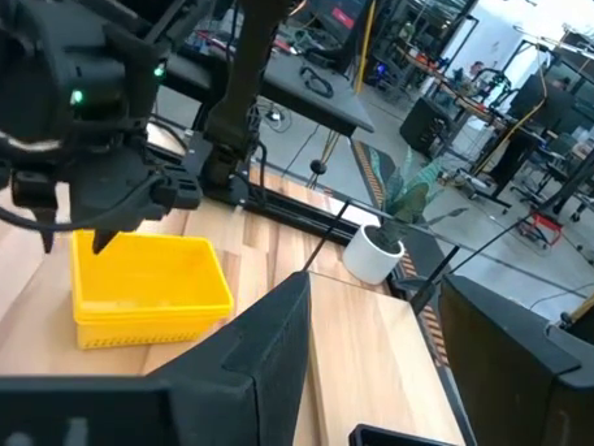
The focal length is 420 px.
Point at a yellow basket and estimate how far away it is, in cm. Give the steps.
Position in the image: (151, 291)
Opposite edges: (152, 236), (152, 342)
Span in pixels = 342 - 236 = 106 px
True span ≈ 11.7 cm
Depth = focal length * true span / span in pixels = 420 * 11.7 / 106 = 46.4 cm
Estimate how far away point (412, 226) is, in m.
0.718
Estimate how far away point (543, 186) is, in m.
4.925
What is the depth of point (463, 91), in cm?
506.8
